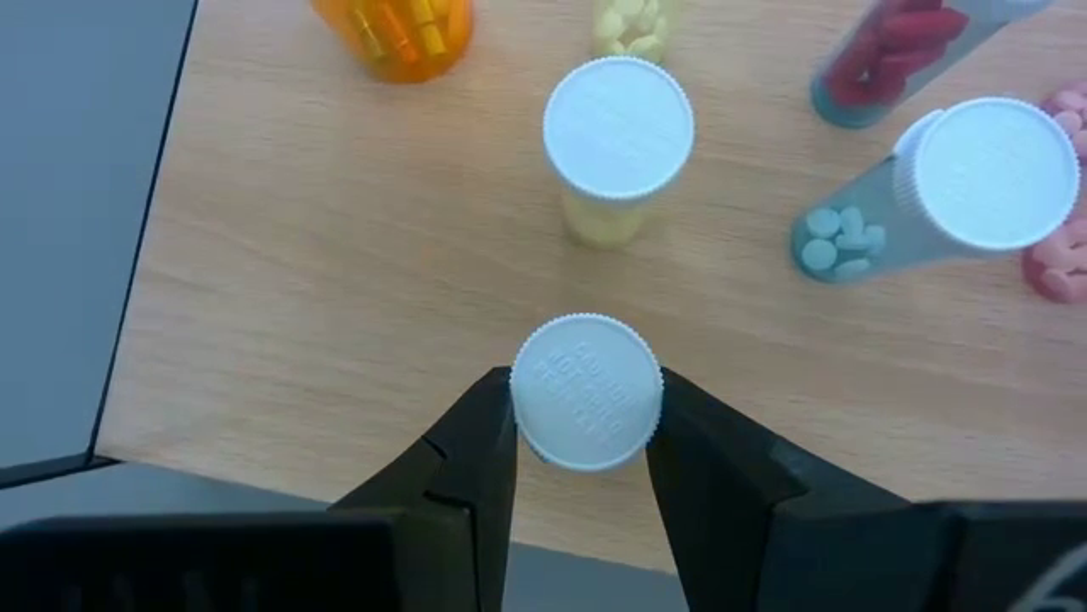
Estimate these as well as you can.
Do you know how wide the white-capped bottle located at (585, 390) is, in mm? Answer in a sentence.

In reality, the white-capped bottle located at (585, 390) is 26 millimeters wide.

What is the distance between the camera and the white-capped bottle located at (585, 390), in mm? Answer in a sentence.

From the viewpoint of this photo, the white-capped bottle located at (585, 390) is 94 millimeters away.

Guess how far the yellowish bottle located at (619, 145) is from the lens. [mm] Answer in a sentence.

From the viewpoint of this photo, the yellowish bottle located at (619, 145) is 97 millimeters away.

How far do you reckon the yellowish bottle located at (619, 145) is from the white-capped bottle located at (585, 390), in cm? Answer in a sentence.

Between the yellowish bottle located at (619, 145) and the white-capped bottle located at (585, 390), the distance is 4 centimeters.

